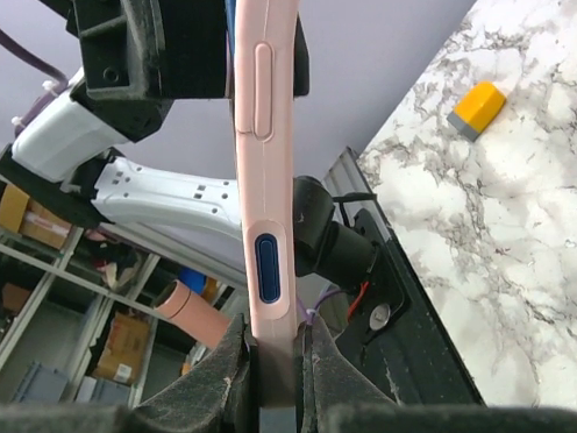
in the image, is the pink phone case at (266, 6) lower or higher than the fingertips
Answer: higher
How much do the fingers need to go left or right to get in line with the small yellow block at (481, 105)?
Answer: 18.0 cm right
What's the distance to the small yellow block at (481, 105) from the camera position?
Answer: about 44.5 cm
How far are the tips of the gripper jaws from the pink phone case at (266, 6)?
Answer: about 9.3 cm
